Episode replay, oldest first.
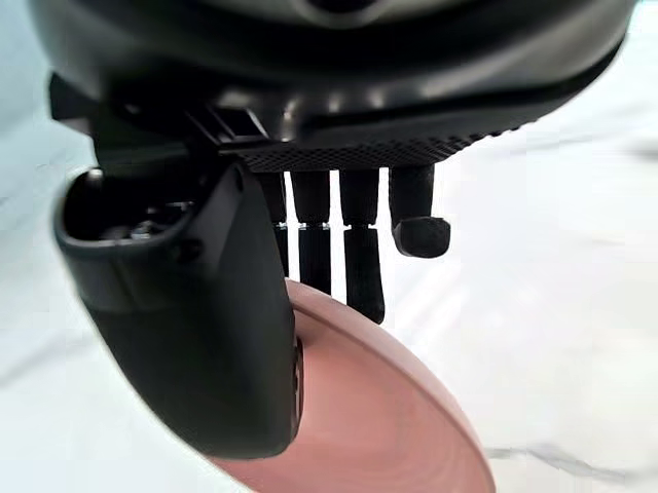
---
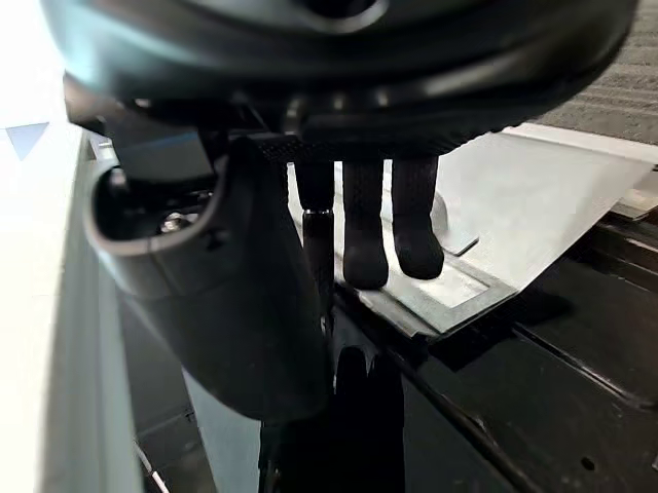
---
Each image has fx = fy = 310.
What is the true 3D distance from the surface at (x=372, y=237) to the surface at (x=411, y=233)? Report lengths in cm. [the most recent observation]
Somewhere around 1.6 cm.

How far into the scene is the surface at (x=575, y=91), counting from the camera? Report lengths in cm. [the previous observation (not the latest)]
Looks like 5.5 cm.

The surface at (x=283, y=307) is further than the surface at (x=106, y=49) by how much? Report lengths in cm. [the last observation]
Approximately 2.3 cm.

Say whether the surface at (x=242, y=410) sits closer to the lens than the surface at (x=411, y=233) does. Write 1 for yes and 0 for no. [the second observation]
1

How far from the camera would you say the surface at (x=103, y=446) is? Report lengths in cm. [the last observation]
The depth is 9.5 cm.

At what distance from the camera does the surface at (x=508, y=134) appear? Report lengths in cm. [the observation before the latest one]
It's about 57.7 cm away.

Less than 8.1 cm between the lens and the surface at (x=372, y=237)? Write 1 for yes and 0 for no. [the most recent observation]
0

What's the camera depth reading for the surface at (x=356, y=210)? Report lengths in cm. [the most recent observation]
12.5 cm.

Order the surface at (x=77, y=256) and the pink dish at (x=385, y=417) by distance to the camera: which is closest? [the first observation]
The surface at (x=77, y=256) sits closer.

